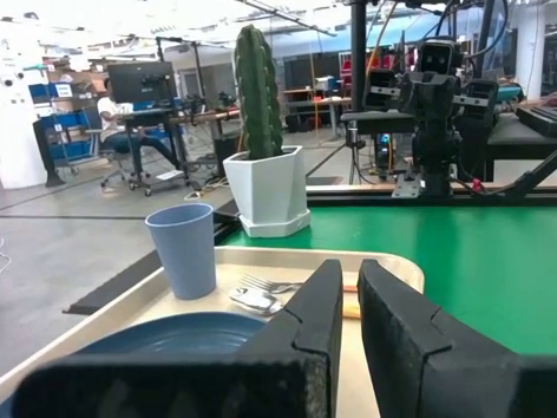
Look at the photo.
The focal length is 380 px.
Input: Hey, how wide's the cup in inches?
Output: 2.7 inches
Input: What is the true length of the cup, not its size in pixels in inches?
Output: 4.8 inches
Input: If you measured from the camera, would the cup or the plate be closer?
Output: The plate
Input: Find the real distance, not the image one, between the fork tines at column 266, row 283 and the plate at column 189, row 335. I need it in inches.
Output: 4.7 inches
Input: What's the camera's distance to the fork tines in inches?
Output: 18.8 inches
